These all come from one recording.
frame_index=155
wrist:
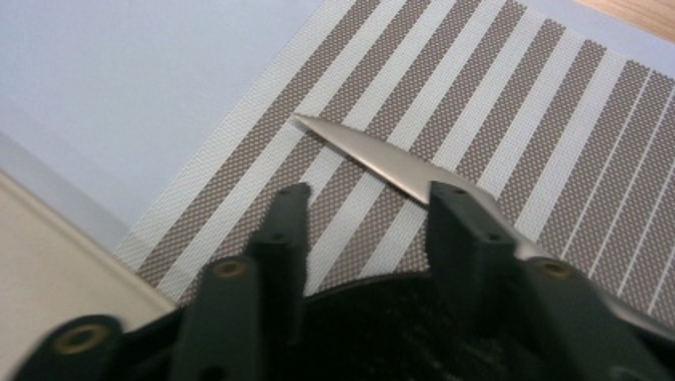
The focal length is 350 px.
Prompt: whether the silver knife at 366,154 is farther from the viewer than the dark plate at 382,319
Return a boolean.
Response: True

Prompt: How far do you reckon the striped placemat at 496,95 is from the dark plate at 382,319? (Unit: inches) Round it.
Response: Around 5 in

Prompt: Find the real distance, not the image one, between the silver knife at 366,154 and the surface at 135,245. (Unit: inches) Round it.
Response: Around 4 in

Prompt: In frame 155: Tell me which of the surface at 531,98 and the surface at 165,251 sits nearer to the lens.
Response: The surface at 165,251

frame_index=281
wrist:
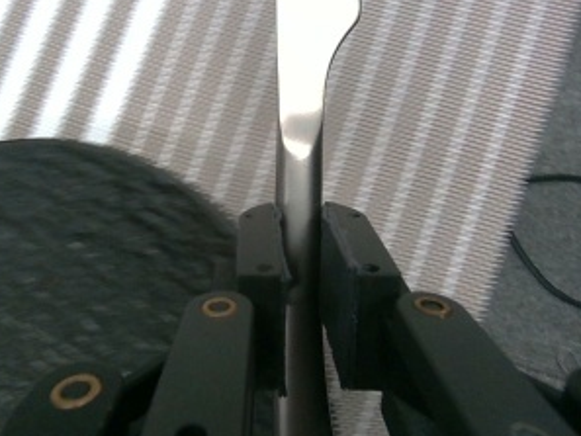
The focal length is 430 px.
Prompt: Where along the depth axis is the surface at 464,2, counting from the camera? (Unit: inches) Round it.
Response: Around 7 in

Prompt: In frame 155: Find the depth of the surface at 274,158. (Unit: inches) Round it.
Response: Around 6 in

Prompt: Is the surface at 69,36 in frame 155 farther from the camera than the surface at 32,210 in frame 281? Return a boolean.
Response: True

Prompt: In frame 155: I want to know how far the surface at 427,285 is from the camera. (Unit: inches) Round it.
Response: Around 5 in

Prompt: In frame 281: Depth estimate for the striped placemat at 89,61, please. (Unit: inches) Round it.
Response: Around 7 in

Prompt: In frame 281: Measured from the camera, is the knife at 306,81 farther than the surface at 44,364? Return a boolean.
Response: False

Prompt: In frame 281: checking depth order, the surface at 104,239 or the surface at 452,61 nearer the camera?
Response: The surface at 104,239

